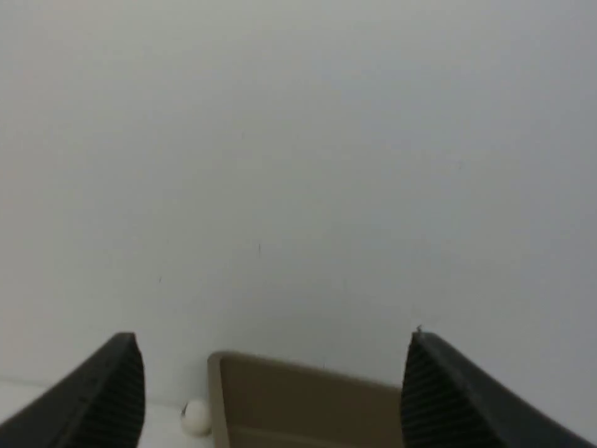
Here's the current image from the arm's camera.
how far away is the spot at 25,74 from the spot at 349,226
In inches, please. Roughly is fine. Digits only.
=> 15
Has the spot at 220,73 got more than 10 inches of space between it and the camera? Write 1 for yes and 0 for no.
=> 1
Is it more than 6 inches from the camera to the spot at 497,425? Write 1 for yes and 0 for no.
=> 0
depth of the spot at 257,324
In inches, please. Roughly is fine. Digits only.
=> 26
